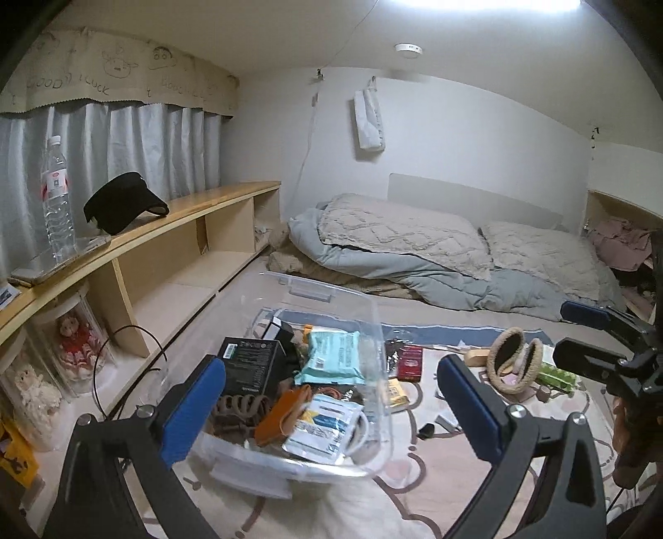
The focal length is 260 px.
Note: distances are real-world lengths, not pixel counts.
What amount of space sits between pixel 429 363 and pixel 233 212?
1.000 m

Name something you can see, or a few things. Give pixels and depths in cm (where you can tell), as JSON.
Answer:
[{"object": "red packet", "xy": [410, 362], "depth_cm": 57.1}, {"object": "water bottle", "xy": [56, 195]}, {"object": "pink cartoon blanket", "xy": [414, 497]}, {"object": "brown hair clip", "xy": [236, 408], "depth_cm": 28.0}, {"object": "wooden shelf", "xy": [199, 207], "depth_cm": 64.6}, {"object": "folded quilt", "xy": [414, 248], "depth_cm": 90.4}]

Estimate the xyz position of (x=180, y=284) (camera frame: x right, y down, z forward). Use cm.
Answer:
(-55.5, 0.3, 83.8)

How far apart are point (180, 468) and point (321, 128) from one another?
145.6cm

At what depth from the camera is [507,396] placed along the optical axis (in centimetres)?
46.8

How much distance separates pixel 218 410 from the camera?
0.279 m

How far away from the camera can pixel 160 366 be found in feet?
1.685

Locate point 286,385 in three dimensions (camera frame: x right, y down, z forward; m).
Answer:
(-0.066, 0.160, 0.373)

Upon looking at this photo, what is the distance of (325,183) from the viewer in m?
1.298

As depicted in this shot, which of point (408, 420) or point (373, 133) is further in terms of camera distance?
point (373, 133)

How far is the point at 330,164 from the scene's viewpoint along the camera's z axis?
1252 millimetres

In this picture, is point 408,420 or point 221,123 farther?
point 221,123

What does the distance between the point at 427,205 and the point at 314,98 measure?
2.762ft

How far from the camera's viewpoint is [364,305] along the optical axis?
51.0cm

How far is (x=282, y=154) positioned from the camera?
50.06 inches

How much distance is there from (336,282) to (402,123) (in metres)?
0.899

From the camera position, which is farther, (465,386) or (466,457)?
(466,457)

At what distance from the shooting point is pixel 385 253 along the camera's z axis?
90.0 centimetres
